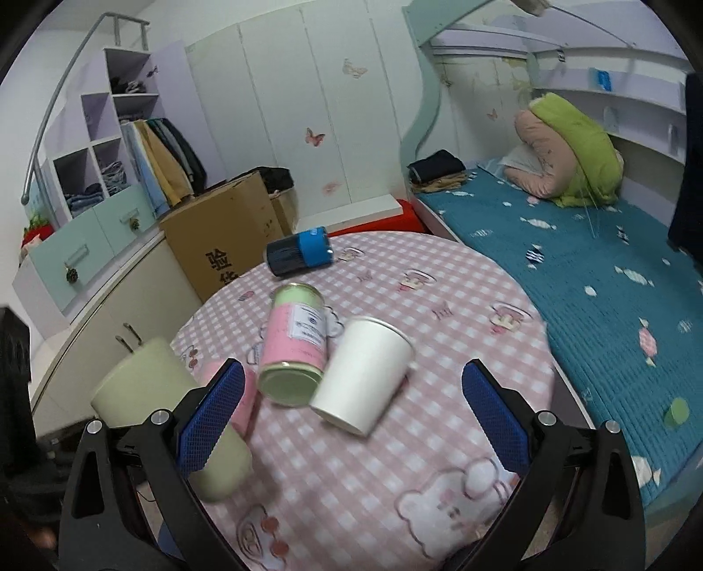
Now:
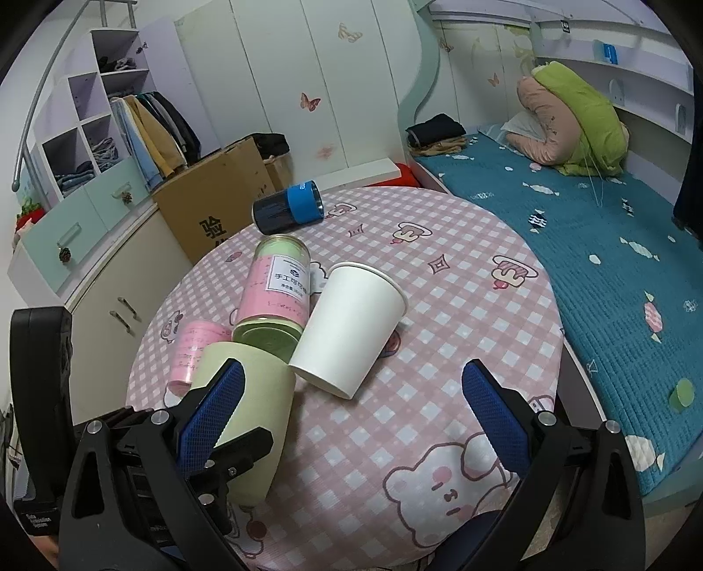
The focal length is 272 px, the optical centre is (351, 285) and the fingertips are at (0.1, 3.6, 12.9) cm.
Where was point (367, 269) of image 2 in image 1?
[379, 322]
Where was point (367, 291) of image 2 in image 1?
[379, 343]
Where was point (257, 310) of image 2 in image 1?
[281, 356]
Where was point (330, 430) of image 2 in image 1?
[347, 460]
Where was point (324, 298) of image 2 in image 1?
[341, 347]
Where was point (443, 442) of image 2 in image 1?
[446, 468]
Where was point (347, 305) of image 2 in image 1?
[364, 355]
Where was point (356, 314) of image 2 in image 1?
[371, 363]
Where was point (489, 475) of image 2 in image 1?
[487, 495]
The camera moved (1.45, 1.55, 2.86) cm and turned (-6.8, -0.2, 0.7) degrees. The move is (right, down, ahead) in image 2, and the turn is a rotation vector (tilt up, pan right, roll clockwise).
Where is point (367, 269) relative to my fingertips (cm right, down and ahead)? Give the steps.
In image 1: (379, 322)
Lens distortion: small
With the camera's turn undone = (379, 322) rotated by (6.8, 0.2, -0.7) degrees = (380, 289)
Disparity in y = 289 - 269 = 20 px
Pixels from centre = 289 - 285 = 4 px
Depth = (focal length × move down - pixels from centre × move ahead) / disparity = (272 × 1.55 - 4 × 2.86) / 20 = (421.6 - 11.44) / 20 = 410.16 / 20 = 20.5 cm
Right of the camera = (x - centre x) × depth / focal length = (367 - 351) × 20.5 / 272 = 1.2 cm
Down from the camera = (y - centre y) × depth / focal length = (269 - 285) × 20.5 / 272 = -1.2 cm
From the fingertips = (right, down, depth) - fingertips = (1.2, -1.2, 20.5) - (0.1, 3.6, 12.9) = (1.1, -4.8, 7.6) cm
Would the fingertips close on that exact spot? no
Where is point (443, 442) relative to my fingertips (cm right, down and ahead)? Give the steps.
In image 1: (446, 468)
Lens distortion: too large to triangulate
Depth by eye ≈ 15.5 cm
Right of the camera ≈ 6.3 cm
Down from the camera ≈ 10.7 cm
From the fingertips = (right, down, depth) - fingertips = (6.3, 10.7, 15.5) - (0.1, 3.6, 12.9) = (6.2, 7.1, 2.6) cm
Would the fingertips close on that exact spot? no
